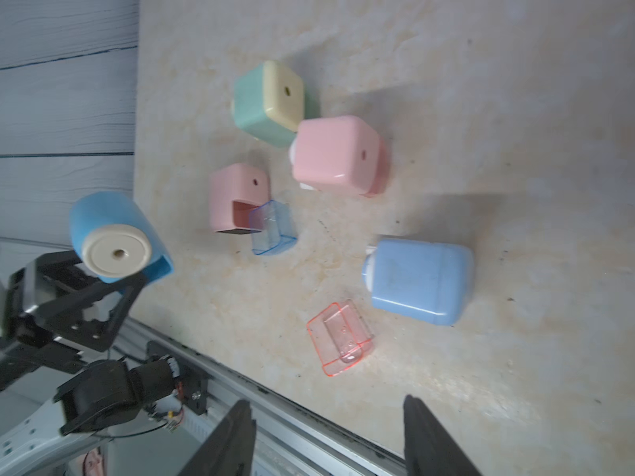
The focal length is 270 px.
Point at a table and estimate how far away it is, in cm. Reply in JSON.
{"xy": [532, 123], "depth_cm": 21.4}
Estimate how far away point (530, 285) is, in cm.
21.6
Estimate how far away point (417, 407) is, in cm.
8.5
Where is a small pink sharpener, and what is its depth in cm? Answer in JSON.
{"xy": [237, 193], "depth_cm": 32.6}
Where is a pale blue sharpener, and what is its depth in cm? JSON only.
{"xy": [420, 280], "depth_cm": 18.7}
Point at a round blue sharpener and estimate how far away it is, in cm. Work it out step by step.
Pixel: (114, 235)
Endpoints: (86, 196), (135, 272)
Apparent span = √((135 − 86)² + (272 − 196)²) = 90 px
Real span ≈ 8.3 cm
Distance from the camera = focal length × real span ÷ apparent span = 270 × 8.3 ÷ 90 = 24.9 cm
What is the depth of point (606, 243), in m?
0.192
